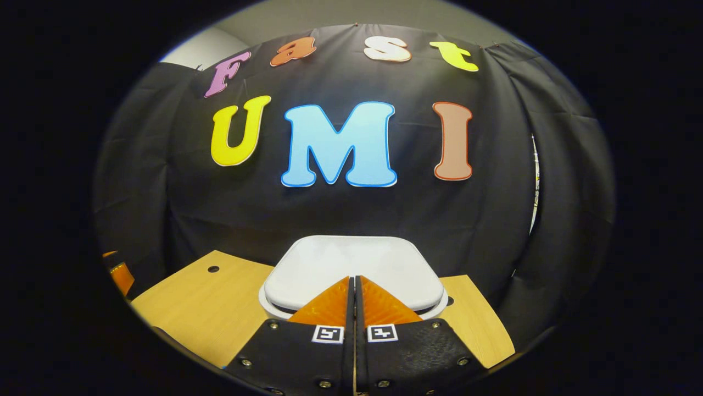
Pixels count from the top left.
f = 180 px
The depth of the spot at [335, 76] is 44.1 centimeters.
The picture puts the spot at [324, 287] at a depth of 15.2 centimeters.
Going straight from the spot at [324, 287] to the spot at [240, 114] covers 71.8 centimeters.
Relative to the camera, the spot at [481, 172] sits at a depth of 46.4 centimeters.
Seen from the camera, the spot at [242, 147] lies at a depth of 50.8 centimeters.
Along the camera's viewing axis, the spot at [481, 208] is 49.1 centimeters out.
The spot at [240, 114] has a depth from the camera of 49.1 centimeters.
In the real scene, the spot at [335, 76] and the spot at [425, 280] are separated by 65.8 centimeters, point to point.
